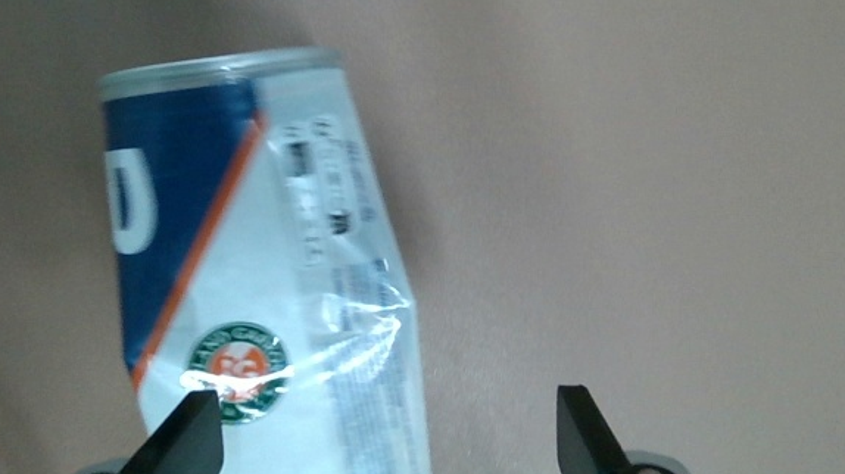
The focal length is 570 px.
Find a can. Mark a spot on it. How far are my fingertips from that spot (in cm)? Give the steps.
Where the fingertips would meet: pixel (389, 396), depth ≈ 16.4 cm
Can: pixel (265, 293), depth ≈ 16.7 cm
Ahead = object depth − fingertip depth = 16.7 − 16.4 = 0.3 cm
Right of the fingertips ≈ -3.7 cm
Down from the fingertips ≈ -2.9 cm
Total distance = √(ahead² + right² + down²) = √(0.3² + (-3.7)² + (-2.9)²) = 4.7 cm
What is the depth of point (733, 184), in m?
0.27
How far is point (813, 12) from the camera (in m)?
0.28
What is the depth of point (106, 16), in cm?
21.4
